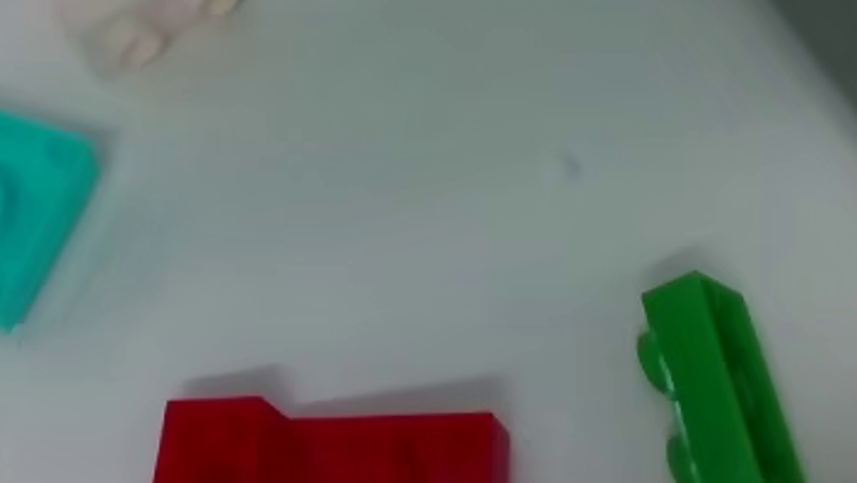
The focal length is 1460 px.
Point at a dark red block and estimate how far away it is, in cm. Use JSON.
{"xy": [329, 469], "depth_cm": 20.6}
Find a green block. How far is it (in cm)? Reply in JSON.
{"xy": [725, 394], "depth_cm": 20.1}
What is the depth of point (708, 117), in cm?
23.9
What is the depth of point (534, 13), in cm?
25.2
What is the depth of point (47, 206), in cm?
23.0
